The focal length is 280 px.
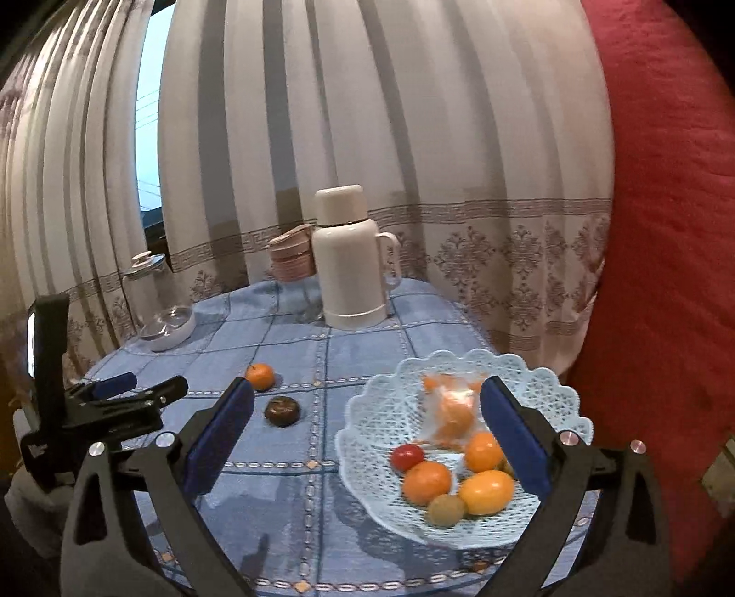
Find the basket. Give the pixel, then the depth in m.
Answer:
(381, 413), 0.262 m

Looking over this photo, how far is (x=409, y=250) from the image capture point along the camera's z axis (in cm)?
73.1

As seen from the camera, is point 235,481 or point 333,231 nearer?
point 235,481

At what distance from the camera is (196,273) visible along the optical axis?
66.8 cm

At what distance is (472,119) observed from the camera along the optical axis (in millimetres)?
591

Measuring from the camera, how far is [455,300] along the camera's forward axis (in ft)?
2.29

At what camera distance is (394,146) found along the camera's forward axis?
643 mm

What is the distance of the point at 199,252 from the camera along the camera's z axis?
662mm

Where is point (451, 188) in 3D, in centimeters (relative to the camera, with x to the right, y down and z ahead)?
(20.9, -26.8, 61.3)

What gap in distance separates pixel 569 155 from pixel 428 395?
2.794 feet

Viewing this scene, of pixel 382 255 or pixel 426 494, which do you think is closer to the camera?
pixel 426 494

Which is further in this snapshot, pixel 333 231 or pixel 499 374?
pixel 333 231

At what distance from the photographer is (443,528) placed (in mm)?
148

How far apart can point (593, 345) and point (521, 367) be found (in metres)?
0.87

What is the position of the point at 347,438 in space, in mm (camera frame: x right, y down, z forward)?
(-13, 114, 215)

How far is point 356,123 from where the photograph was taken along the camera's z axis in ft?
1.87

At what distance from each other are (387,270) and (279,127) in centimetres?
47.5

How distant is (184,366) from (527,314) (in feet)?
2.84

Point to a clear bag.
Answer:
(453, 411)
